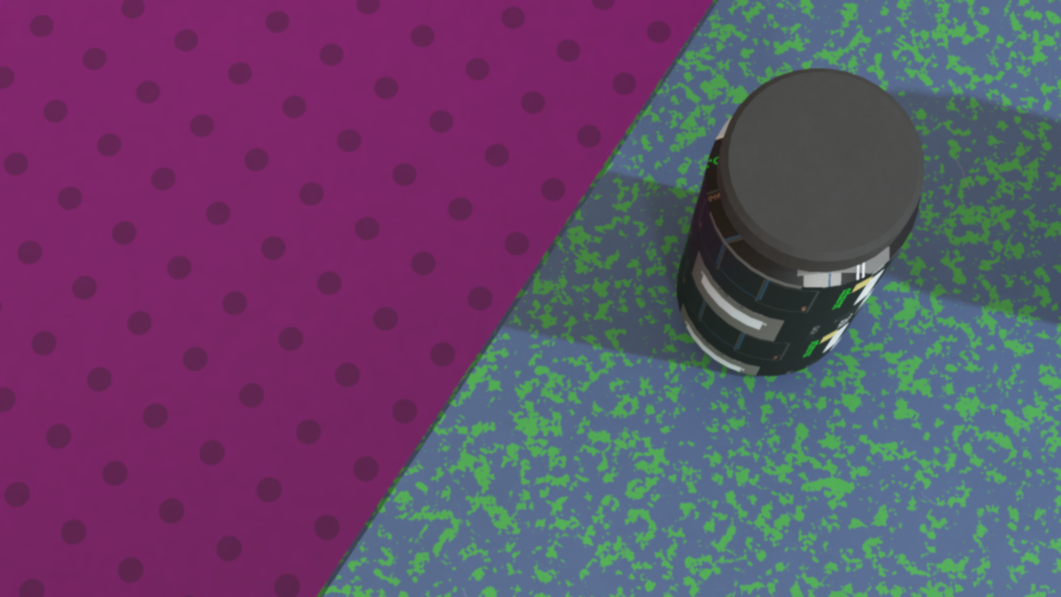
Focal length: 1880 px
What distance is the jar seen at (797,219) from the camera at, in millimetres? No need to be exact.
Its depth is about 514 millimetres.

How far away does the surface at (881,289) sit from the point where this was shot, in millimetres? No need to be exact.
That's 657 millimetres.

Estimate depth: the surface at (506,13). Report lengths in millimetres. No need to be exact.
About 1333 millimetres from the camera.

